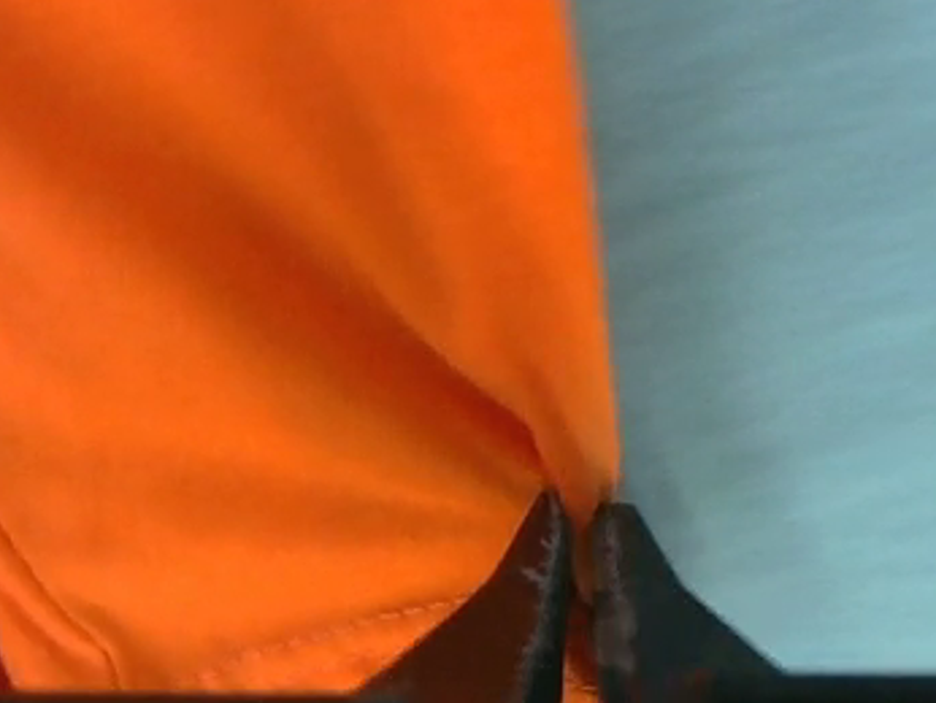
**How much farther forward along the gripper's axis is the orange cloth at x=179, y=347 than the fingertips, in meters? Digits only.**
0.010

**what sideways move puts the gripper in line with the orange cloth, in meters?**
left 0.051

